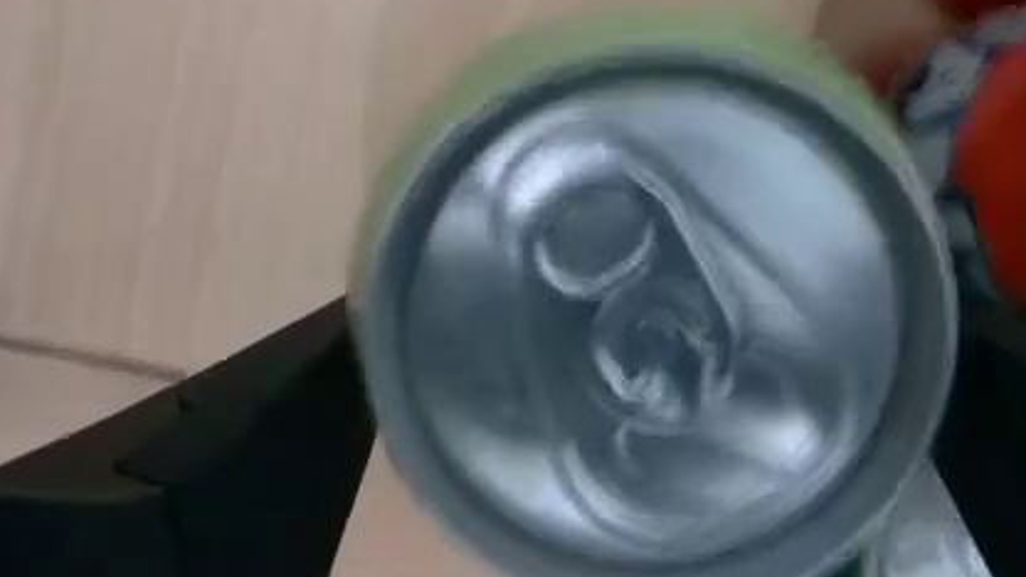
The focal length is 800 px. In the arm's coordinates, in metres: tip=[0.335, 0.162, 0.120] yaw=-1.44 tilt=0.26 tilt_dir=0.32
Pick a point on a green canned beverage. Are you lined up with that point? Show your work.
Green canned beverage: pixel (657, 297)
Spot straight below the gripper: (655, 312)
Gap right in the picture ≈ -0.002 m
Gap up in the picture ≈ 0.009 m
Picture right, in the arm's axes = (cos(yaw), sin(yaw)) = (cos(-1.44), sin(-1.44)) = (0.130, -0.991)
Picture up, in the arm's axes = (-sin(yaw), cos(yaw)) = (0.991, 0.130)
Move = gap right * picture right + gap up * picture up = -0.002 * (0.130, -0.991) + 0.009 * (0.991, 0.130) = (0.009, 0.003) m
Goal = tip + move = (0.335, 0.162) + (0.009, 0.003) = (0.344, 0.165) m
Length of the move = sqrt(0.009^2 + 0.003^2) = 0.009 m
Lined up (within 0.02 m)? 0.009 < 0.02, so yes
